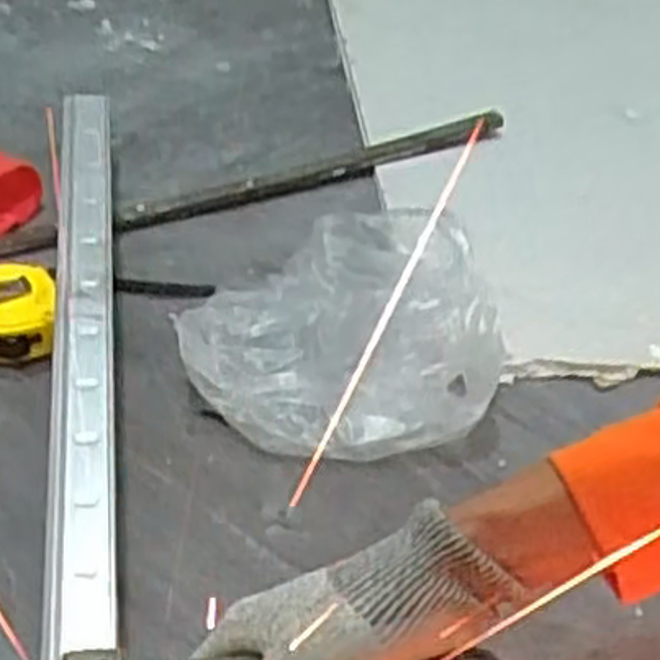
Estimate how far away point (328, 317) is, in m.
0.76
